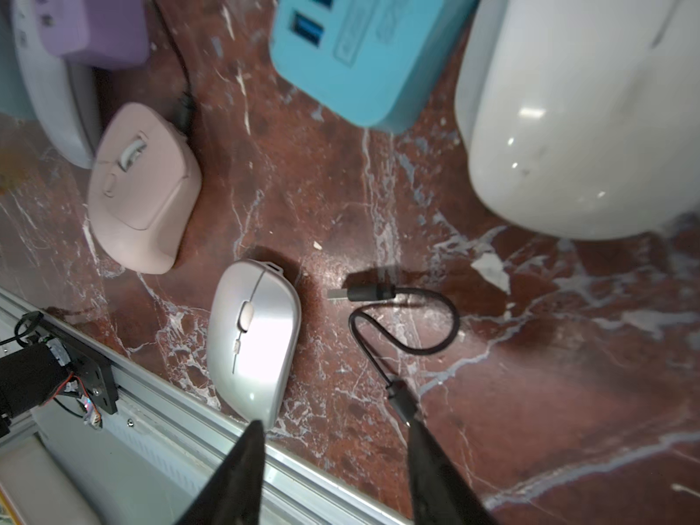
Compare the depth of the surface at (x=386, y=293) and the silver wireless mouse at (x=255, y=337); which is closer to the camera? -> surface at (x=386, y=293)
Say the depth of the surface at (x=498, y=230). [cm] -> 11.3
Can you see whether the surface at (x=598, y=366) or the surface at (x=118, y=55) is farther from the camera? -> surface at (x=118, y=55)
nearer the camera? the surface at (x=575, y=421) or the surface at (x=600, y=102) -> surface at (x=600, y=102)
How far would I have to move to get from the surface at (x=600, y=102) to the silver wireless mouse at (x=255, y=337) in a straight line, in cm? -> 15.3
